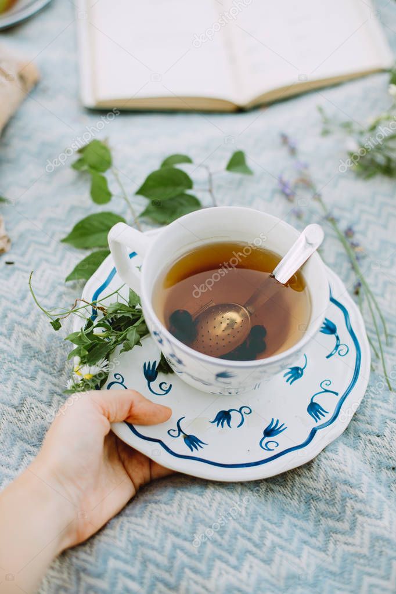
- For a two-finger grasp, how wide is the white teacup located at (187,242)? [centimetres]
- 8.4cm
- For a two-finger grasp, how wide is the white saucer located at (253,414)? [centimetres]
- 12.7cm
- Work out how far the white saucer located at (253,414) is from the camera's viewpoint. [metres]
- 0.344m
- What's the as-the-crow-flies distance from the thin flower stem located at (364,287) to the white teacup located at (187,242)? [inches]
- 5.1in
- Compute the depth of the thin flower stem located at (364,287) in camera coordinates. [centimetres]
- 42.1cm
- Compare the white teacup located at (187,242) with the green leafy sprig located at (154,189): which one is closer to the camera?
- The white teacup
